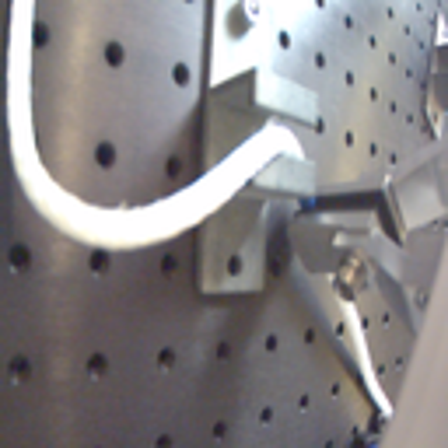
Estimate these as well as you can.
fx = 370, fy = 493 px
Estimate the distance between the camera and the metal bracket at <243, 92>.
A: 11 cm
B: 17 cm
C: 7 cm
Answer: A
